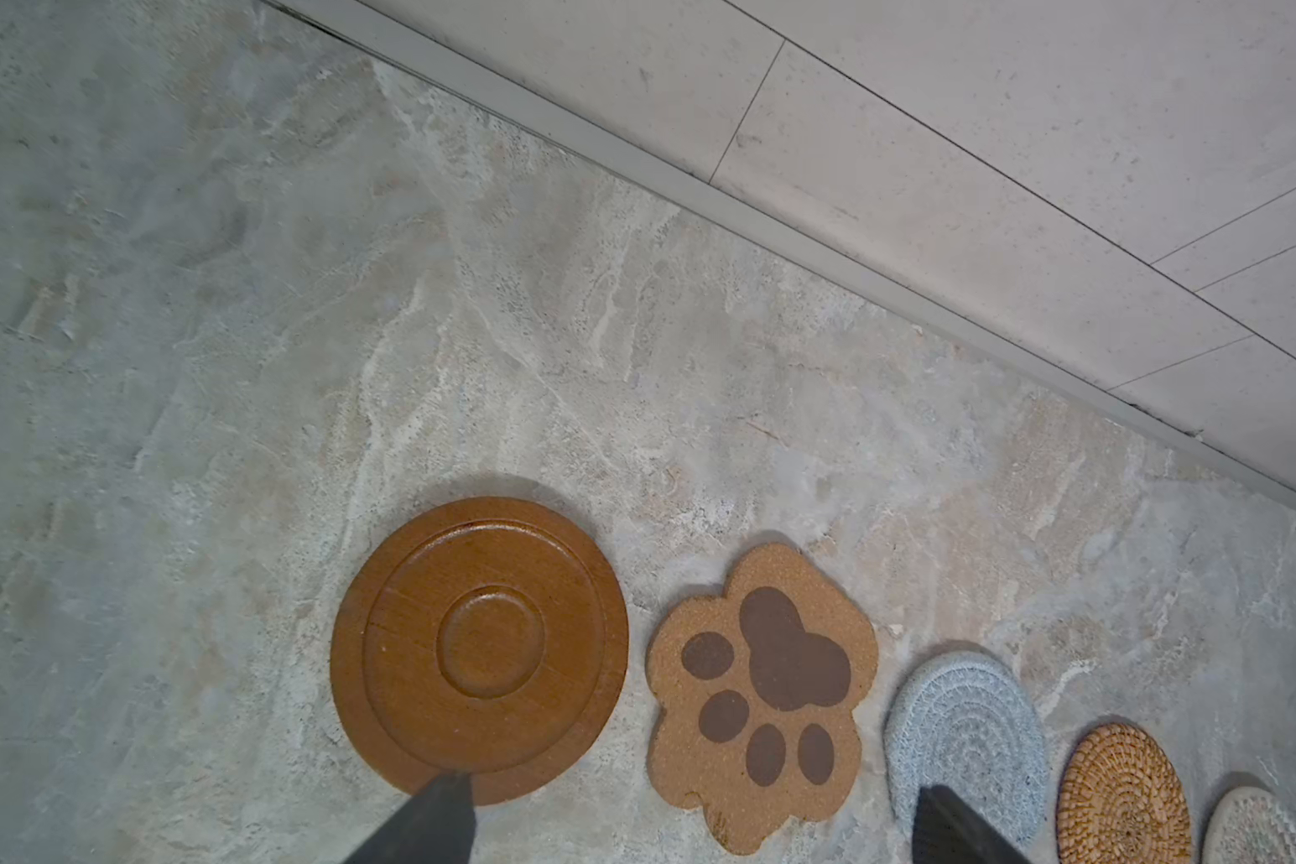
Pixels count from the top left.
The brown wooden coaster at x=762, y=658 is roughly 0.119 metres across.
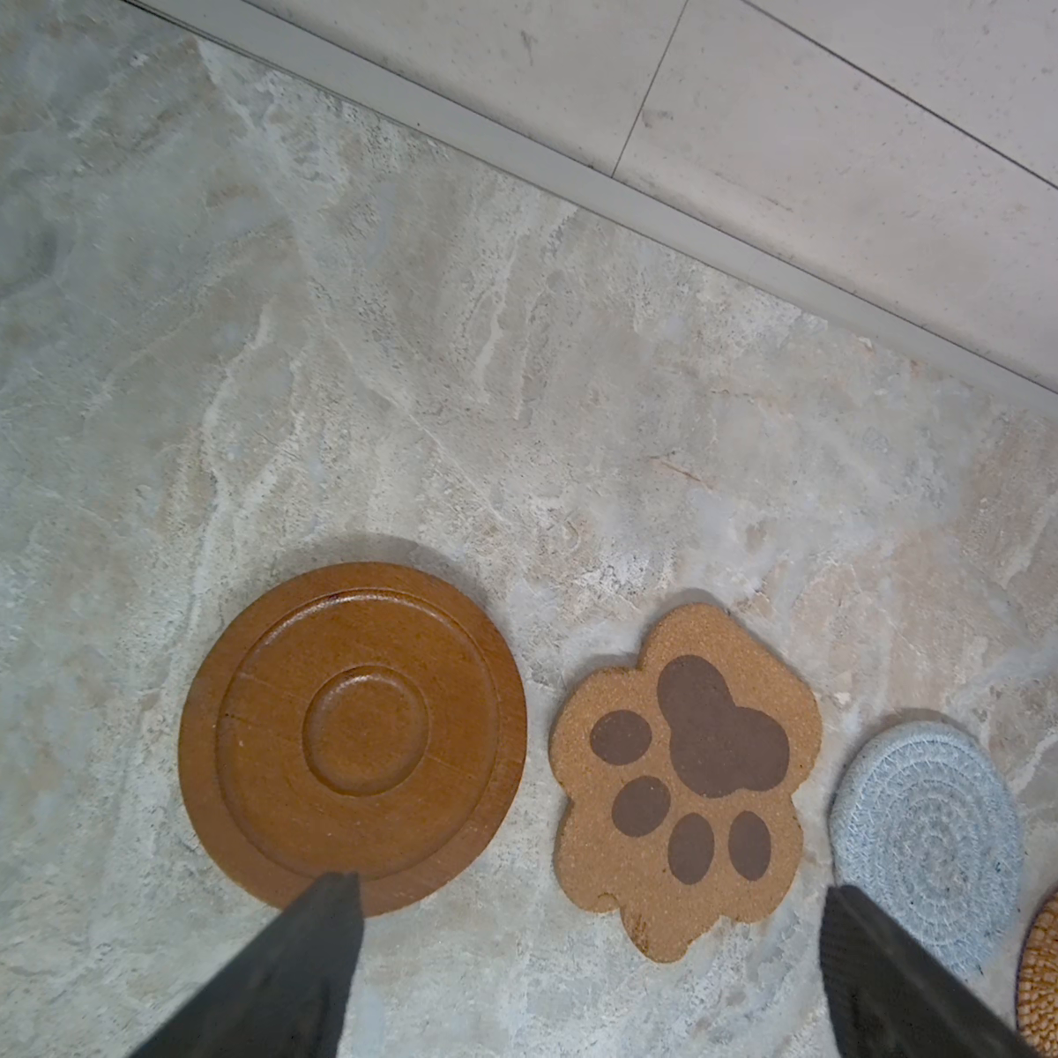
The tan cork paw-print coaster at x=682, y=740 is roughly 0.119 metres across.
